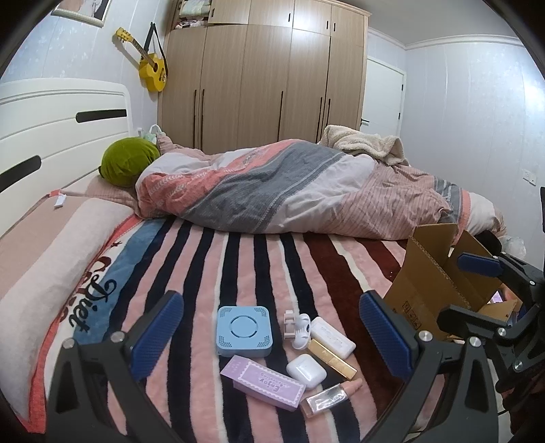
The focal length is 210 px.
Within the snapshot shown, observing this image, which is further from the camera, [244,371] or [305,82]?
[305,82]

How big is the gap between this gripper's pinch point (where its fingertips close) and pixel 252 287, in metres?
0.27

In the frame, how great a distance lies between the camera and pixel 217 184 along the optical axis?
0.53 meters

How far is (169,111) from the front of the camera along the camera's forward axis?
65.74 inches

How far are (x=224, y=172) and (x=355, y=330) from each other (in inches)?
20.04

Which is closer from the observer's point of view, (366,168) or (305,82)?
(366,168)

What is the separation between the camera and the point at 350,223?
52.9 centimetres

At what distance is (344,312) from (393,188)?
0.47 meters

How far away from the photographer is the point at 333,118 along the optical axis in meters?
1.90

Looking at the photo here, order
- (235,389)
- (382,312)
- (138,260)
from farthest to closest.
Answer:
(138,260)
(235,389)
(382,312)

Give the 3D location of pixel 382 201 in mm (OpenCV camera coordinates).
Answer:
(323, -85, 547)

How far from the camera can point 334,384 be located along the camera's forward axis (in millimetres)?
223

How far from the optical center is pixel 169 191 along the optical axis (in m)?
0.51

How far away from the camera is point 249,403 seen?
0.651 ft

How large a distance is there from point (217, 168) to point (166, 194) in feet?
0.85

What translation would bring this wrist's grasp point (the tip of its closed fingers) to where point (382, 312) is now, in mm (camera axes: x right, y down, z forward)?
(53, 4, -46)

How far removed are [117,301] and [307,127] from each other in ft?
6.96

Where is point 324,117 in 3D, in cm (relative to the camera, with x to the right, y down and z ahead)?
(54.7, -117.3, 188.0)

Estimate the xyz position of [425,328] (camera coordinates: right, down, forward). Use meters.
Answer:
(0.209, 0.133, 0.203)

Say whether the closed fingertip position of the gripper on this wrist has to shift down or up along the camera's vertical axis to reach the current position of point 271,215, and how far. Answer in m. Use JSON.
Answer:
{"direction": "up", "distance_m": 0.074}

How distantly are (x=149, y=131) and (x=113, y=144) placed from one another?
4.041 ft

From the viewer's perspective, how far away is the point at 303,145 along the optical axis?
74.0cm

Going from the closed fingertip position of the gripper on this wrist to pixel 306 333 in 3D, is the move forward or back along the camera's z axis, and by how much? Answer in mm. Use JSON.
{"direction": "forward", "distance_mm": 150}

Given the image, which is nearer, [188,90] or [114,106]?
[114,106]

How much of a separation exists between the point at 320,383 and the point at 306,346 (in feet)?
0.20

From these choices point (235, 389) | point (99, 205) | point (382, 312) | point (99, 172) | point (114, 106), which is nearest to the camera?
point (382, 312)

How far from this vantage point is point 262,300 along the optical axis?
1.170 ft
